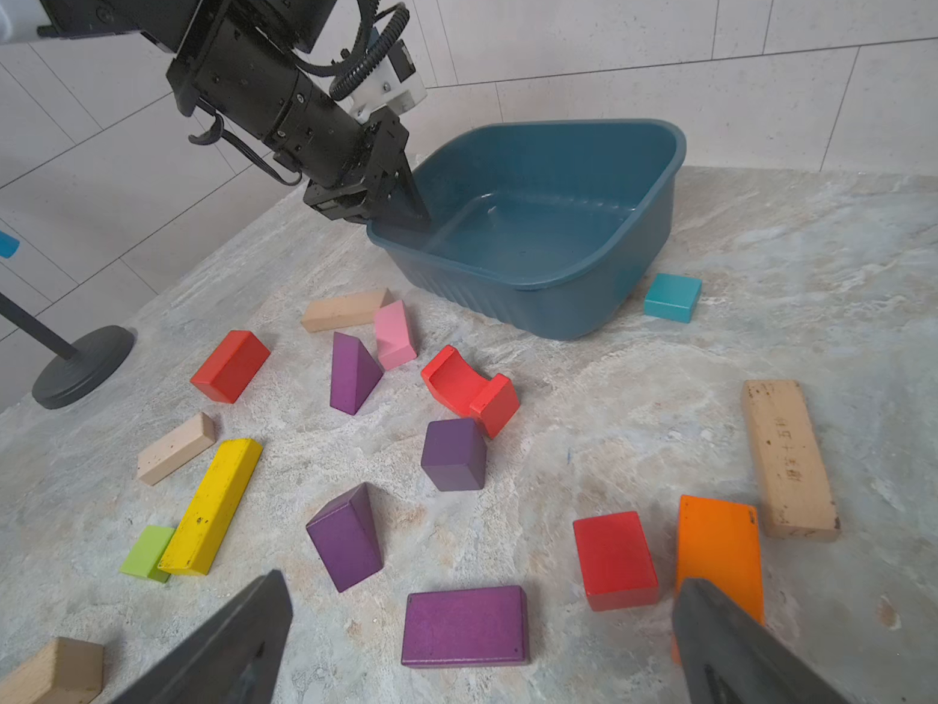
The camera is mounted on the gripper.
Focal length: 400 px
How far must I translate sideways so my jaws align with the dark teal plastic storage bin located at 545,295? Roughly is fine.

Right by 4 centimetres

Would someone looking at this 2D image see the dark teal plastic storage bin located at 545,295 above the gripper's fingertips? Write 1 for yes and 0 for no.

1

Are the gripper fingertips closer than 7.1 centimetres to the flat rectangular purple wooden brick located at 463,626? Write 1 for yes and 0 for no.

0

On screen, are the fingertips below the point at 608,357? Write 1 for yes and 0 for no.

1

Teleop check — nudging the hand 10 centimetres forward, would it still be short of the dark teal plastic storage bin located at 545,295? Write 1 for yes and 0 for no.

1

